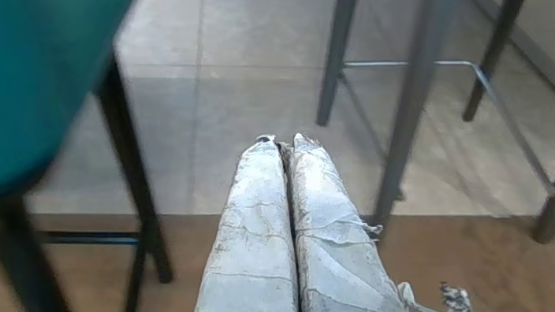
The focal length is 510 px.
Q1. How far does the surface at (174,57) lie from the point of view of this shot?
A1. 1613 mm

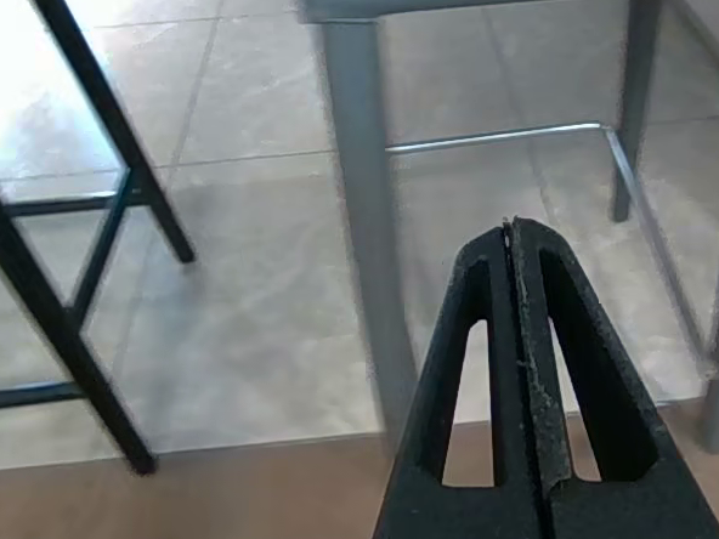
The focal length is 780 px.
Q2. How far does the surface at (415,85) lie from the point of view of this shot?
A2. 1600 mm

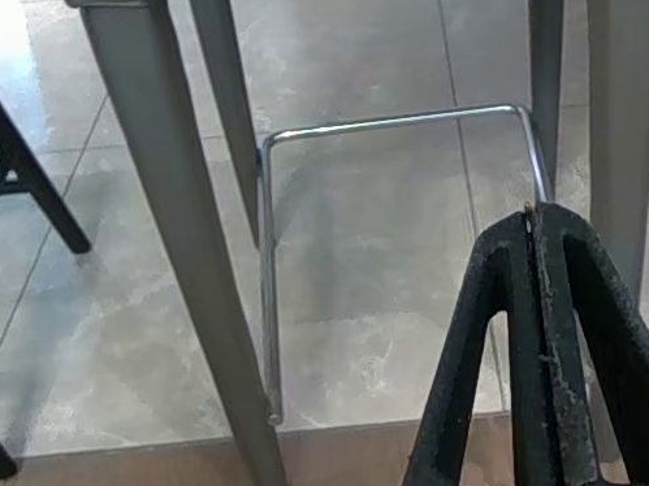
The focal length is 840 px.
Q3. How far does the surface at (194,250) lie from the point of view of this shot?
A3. 694 mm

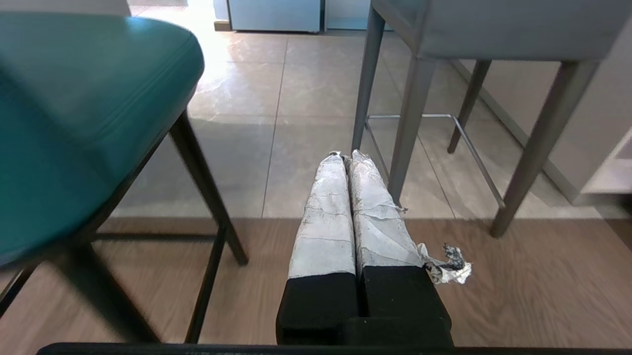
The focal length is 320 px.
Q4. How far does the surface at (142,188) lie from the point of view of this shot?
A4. 1123 mm

